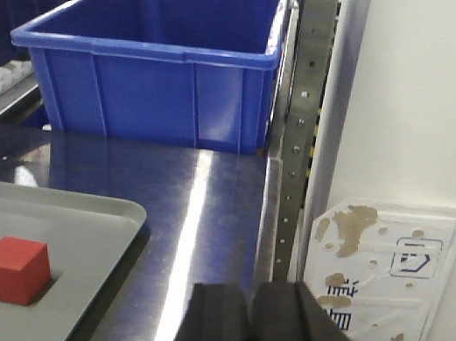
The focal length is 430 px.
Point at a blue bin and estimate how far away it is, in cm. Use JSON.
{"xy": [172, 72], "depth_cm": 56.9}
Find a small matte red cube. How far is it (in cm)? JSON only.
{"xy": [13, 270], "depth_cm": 30.6}
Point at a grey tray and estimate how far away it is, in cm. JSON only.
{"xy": [87, 231], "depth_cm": 41.2}
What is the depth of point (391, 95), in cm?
78.7
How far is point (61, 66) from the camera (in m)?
0.582
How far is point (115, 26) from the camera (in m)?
0.841
